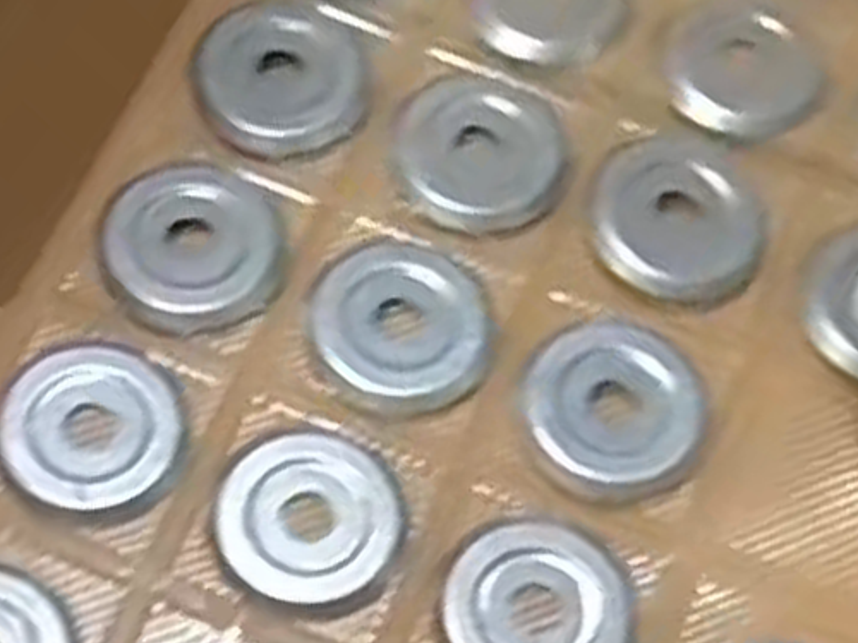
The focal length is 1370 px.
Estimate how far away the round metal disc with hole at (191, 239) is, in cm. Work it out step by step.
Edges: (97, 249), (285, 249)
Actual size ~ 8.4 cm
Size in pixels = 285 - 97 = 188 px
Distance from the camera = focal length * actual size / size in pixels = 1370 * 8.4 / 188 = 61.2 cm
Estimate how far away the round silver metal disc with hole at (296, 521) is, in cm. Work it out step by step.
Edges: (211, 521), (405, 521)
Actual size ~ 8.1 cm
Size in pixels = 405 - 211 = 194 px
Distance from the camera = focal length * actual size / size in pixels = 1370 * 8.1 / 194 = 57.2 cm
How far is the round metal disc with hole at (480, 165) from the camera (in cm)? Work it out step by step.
Edges: (392, 155), (567, 155)
Actual size ~ 8.2 cm
Size in pixels = 567 - 392 = 175 px
Distance from the camera = focal length * actual size / size in pixels = 1370 * 8.2 / 175 = 64.2 cm
